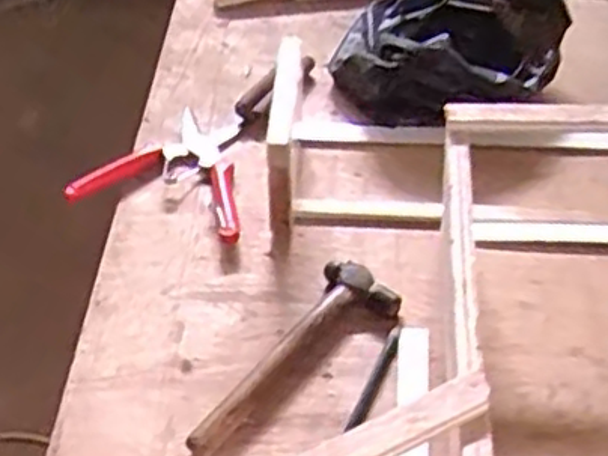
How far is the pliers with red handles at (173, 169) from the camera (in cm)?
74.1
